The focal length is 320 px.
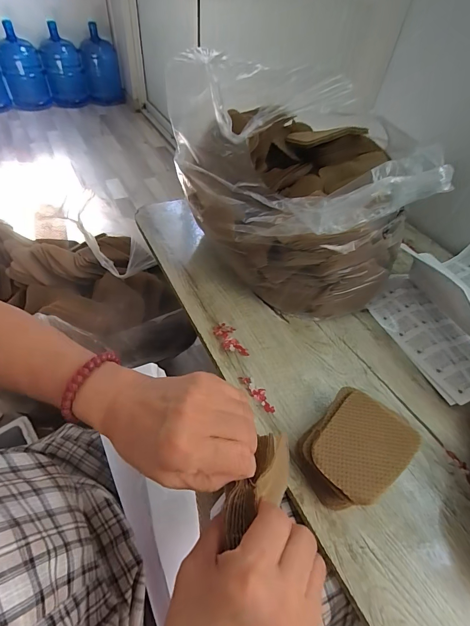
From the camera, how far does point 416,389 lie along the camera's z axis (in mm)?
497

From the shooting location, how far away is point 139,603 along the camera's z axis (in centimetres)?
28.5

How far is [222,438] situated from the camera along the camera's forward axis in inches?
8.60

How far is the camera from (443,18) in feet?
2.423

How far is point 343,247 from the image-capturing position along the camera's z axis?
0.456 metres

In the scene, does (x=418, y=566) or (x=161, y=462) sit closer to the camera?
(x=161, y=462)

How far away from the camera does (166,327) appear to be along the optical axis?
677 mm

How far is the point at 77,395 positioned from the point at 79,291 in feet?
1.887

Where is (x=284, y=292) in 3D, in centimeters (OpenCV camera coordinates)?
(8.2, -3.4, 53.9)

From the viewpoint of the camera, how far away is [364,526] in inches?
14.62

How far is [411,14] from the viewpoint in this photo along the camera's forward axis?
71.0cm

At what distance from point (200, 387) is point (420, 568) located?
337mm

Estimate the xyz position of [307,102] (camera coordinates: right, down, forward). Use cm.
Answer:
(11.9, -34.7, 53.4)

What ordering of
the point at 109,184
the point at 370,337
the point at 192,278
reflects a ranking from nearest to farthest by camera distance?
the point at 370,337, the point at 192,278, the point at 109,184

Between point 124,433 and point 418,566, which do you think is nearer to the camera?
point 124,433

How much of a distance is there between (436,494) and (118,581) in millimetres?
370

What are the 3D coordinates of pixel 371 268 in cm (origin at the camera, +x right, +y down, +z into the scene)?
(21.7, -7.1, 51.8)

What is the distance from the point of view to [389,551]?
35.8 centimetres

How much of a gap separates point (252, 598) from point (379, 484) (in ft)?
0.832

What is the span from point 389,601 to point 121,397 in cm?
34.4

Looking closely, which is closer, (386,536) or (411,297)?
(386,536)

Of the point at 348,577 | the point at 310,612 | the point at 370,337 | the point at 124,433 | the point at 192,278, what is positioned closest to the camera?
the point at 310,612

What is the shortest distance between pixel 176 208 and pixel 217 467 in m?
0.642
